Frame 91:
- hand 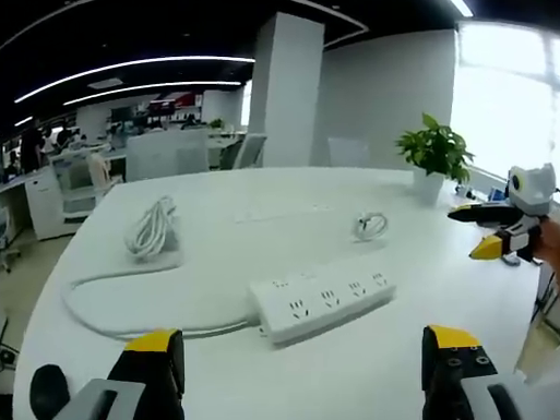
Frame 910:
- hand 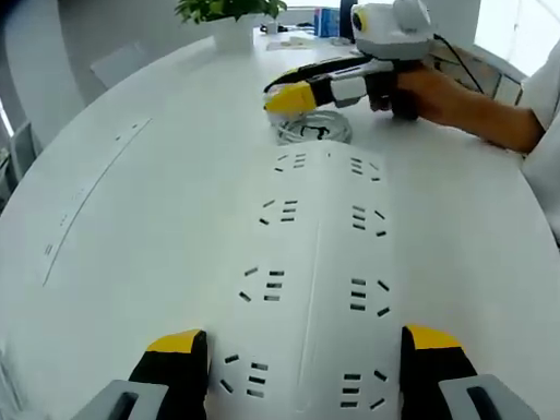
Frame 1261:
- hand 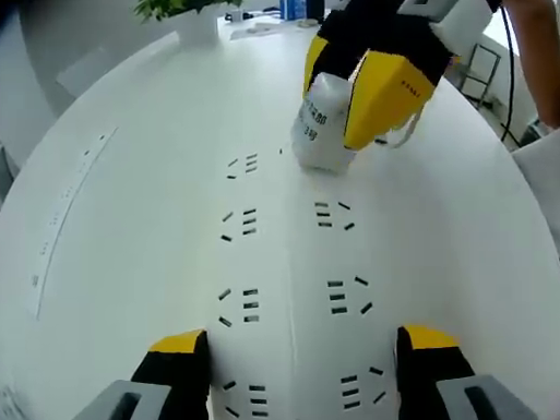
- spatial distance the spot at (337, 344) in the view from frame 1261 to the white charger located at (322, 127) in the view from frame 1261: 4 inches.
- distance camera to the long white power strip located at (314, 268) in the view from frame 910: 4 inches.
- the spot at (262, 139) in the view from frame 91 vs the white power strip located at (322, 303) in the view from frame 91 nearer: The white power strip located at (322, 303) in the view from frame 91.
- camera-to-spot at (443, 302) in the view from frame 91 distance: 11 inches.
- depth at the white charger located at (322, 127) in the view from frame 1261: 5 inches.
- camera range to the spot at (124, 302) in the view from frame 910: 5 inches.
